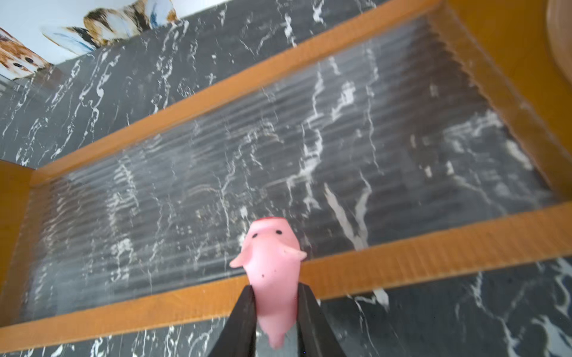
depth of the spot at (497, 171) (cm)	12.2
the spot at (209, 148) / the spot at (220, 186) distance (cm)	4.3
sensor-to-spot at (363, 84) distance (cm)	16.9
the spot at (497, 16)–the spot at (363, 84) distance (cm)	8.3
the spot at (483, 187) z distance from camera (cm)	12.2
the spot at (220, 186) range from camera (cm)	18.2
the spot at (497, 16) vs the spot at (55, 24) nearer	spot at (497, 16)
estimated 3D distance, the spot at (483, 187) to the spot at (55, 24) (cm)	64.8
